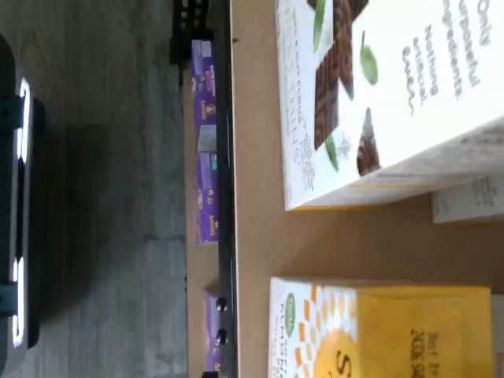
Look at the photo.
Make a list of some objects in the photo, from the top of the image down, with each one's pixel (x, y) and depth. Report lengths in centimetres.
- purple box: [202, 63], 75.3 cm
- white cardboard box: [382, 101], 14.8 cm
- purple box: [206, 190], 72.8 cm
- white cardboard box: [482, 198], 25.3 cm
- purple box: [213, 356], 70.1 cm

